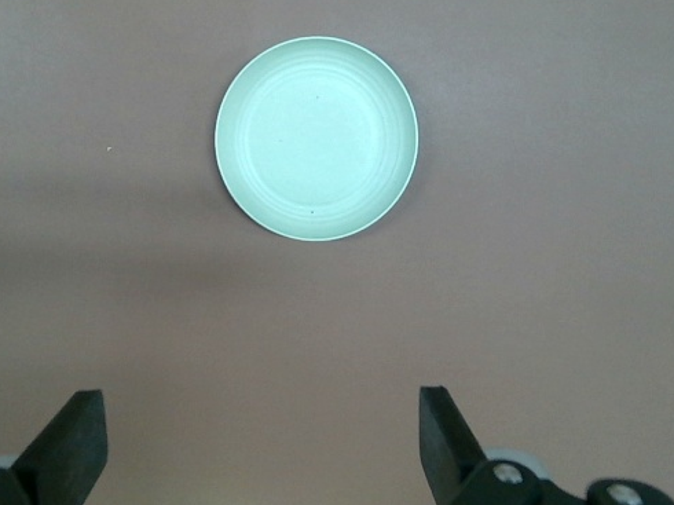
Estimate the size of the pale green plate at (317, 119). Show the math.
Physical size ≈ 22.6 cm
Edge pixels: (316, 37), (316, 240)
Size in the image = 240 - 37 = 203 px
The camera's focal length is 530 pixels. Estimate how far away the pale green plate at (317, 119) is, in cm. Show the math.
Depth = focal length · physical size / size in the image = 530 · 22.6 / 203 = 59.0 cm
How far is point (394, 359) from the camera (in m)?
0.653
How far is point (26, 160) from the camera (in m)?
0.617
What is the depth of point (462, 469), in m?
0.113
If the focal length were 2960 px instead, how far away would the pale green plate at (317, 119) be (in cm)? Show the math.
Depth = focal length · physical size / size in the image = 2960 · 22.6 / 203 = 329.5 cm
